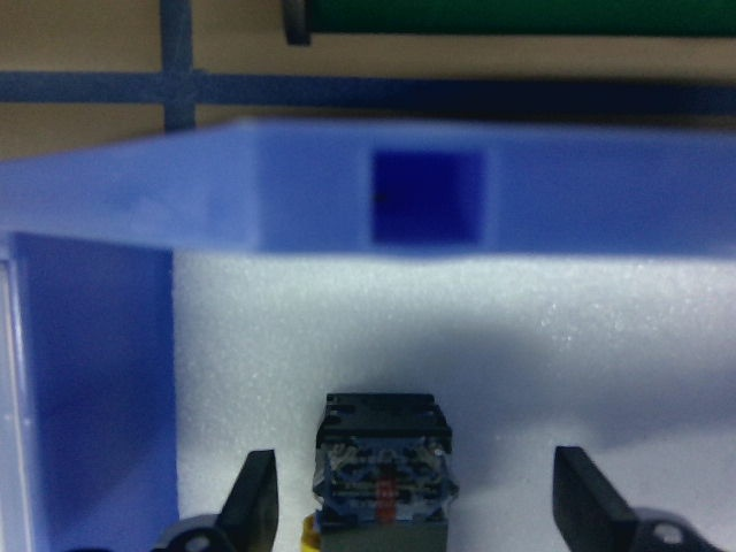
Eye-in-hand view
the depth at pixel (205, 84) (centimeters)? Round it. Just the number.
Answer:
17
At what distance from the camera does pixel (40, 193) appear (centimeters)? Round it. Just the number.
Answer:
8
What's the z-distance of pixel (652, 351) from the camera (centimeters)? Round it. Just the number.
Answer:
16
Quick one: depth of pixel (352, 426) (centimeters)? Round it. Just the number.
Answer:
14
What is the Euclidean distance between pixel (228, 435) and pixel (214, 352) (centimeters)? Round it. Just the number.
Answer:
3
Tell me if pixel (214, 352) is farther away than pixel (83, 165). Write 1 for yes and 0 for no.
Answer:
1
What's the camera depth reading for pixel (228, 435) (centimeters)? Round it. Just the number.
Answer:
17
